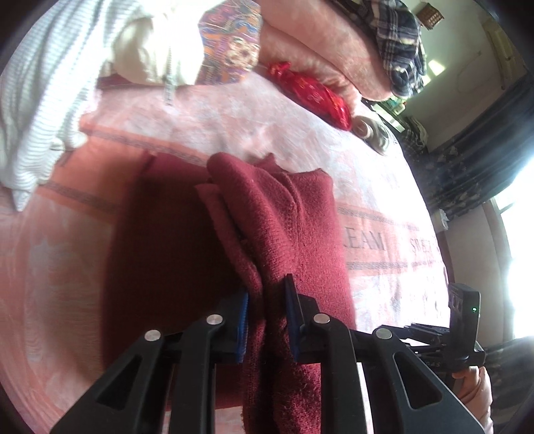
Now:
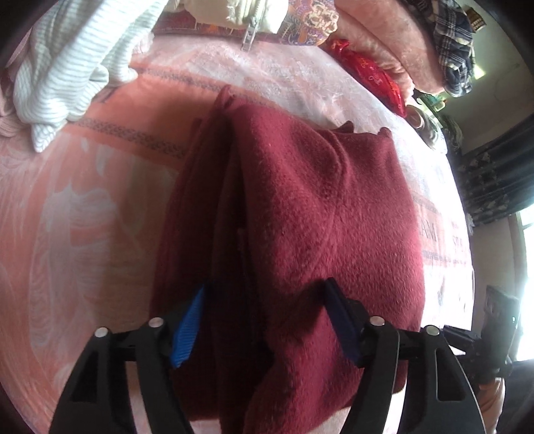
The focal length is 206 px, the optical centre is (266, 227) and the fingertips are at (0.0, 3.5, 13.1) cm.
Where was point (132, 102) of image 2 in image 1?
[83, 166]
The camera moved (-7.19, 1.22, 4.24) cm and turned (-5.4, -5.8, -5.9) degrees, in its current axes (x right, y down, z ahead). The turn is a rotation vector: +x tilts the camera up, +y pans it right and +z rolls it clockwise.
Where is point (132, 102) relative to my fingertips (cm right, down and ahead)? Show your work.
Match in image 1: (83, 166)
Lens distortion: too large to triangulate
Depth ≈ 15.9 cm
Right of the camera ≈ -14.6 cm
Down from the camera ≈ -13.7 cm
Offset = (right, down, depth) − fingertips = (-14.6, -13.7, 15.9) − (0.0, 3.5, 13.1) = (-14.6, -17.2, 2.8) cm
Between the fingers? no
